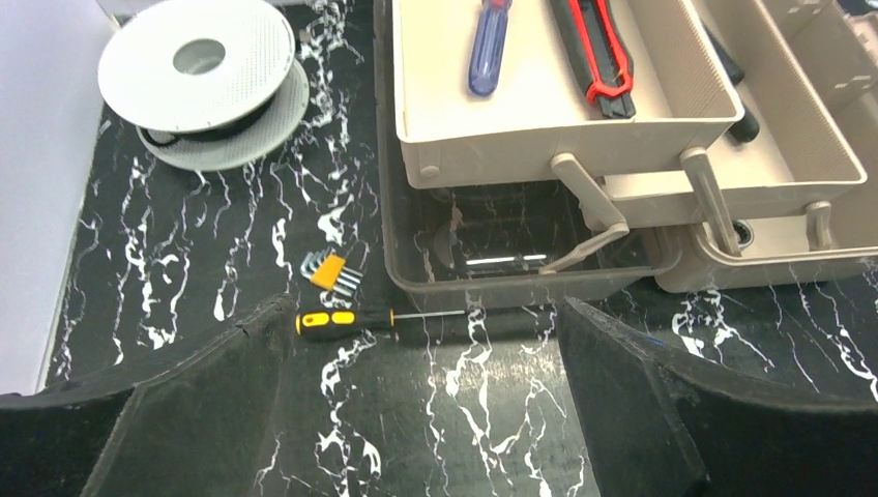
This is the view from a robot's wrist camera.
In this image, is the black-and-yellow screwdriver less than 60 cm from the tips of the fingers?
yes
